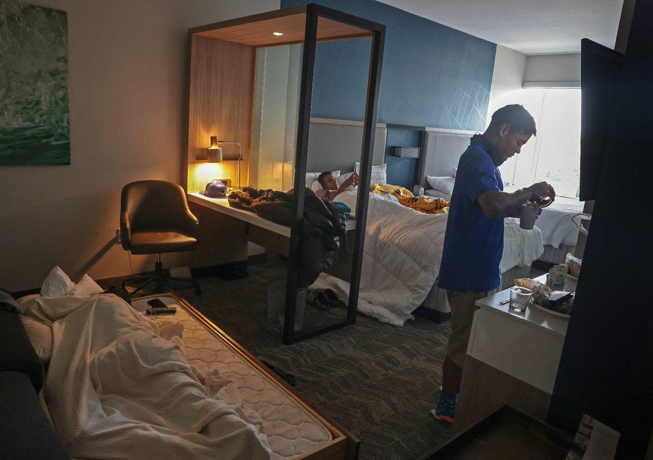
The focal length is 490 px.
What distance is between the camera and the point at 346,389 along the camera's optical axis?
267cm

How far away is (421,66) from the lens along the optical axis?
19.9ft

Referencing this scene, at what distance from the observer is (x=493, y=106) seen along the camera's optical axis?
752 cm

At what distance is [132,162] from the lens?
3898mm

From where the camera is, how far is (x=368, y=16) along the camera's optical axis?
5.20 metres

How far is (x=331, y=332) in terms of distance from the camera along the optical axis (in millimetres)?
3355

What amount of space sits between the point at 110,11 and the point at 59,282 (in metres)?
2.26

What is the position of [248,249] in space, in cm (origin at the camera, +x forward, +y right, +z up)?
(460, -74, -18)

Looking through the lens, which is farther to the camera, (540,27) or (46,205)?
(540,27)

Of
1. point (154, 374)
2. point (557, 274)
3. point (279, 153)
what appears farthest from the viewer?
point (279, 153)

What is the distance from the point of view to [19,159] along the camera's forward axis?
338 cm

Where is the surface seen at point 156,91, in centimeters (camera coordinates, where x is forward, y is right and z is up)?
(389, -136, 111)

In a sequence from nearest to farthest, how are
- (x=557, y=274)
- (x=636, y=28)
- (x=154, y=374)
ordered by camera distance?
(x=636, y=28) → (x=154, y=374) → (x=557, y=274)

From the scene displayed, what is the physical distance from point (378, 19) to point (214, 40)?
2.13 metres

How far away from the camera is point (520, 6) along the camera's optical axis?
16.9 ft

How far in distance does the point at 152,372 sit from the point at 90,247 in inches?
102

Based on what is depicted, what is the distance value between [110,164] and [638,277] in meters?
3.61

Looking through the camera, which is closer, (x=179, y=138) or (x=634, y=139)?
(x=634, y=139)

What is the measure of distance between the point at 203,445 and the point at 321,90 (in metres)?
4.14

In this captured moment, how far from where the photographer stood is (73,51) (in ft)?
11.3

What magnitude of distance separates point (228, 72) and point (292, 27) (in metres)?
1.05

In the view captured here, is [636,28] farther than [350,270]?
No

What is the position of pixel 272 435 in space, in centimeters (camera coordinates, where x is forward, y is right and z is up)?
(165, -18, -70)
